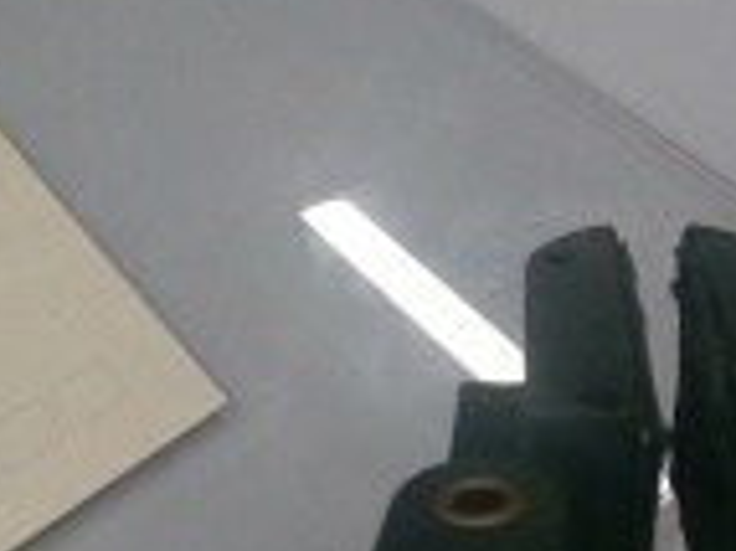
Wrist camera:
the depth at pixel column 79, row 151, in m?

approximately 0.208 m

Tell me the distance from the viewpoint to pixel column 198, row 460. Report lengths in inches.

approximately 6.6 in

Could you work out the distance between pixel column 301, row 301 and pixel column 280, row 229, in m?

approximately 0.016 m

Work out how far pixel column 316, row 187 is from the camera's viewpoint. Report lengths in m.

approximately 0.199 m

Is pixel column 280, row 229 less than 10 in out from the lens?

yes

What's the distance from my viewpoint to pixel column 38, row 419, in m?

approximately 0.175 m

